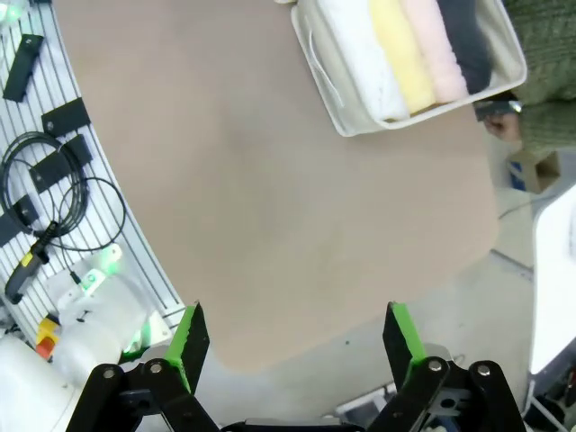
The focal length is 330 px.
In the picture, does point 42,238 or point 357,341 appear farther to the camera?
point 357,341

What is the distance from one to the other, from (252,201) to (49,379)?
0.386 meters

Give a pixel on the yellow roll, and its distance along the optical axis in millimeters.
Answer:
(400,49), 364 millimeters

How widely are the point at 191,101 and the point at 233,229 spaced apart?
0.199 m

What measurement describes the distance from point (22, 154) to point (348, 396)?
199.1 cm

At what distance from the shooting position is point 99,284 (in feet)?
1.846

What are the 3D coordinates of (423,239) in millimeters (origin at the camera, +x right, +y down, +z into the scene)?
(237, 29, 543)

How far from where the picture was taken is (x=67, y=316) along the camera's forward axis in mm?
509

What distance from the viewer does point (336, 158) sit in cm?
48.3

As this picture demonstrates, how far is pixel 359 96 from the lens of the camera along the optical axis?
0.333 meters

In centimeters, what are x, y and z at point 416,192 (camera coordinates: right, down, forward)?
(21.3, -5.2, 51.7)

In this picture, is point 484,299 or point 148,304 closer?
point 148,304

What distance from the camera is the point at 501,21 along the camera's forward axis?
0.338 meters

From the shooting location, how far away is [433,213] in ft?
1.748

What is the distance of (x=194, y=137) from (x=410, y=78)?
308mm

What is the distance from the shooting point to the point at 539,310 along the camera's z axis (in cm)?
67.5

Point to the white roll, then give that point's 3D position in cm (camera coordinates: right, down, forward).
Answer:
[355, 54], at (7.7, -19.3, 33.5)

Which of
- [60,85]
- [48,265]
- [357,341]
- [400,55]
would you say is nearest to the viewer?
[400,55]

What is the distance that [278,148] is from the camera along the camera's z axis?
467 mm
